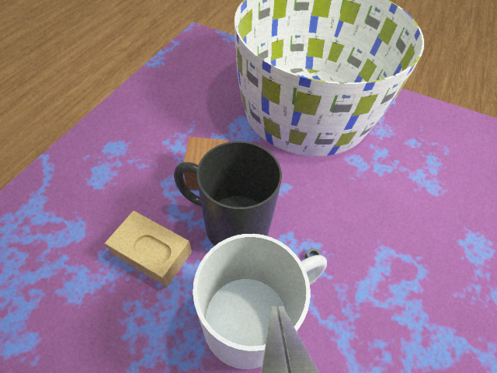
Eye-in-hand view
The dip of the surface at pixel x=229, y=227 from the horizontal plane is 89°.
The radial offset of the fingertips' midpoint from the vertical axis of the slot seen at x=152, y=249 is 0.148 m.
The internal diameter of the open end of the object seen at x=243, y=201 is 0.077 m.
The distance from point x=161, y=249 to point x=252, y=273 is 0.100 m.
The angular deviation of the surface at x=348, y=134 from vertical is 9°.
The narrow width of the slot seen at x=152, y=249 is 0.023 m.
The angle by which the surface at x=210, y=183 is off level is 89°.
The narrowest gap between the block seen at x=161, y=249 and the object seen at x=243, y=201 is 0.023 m.
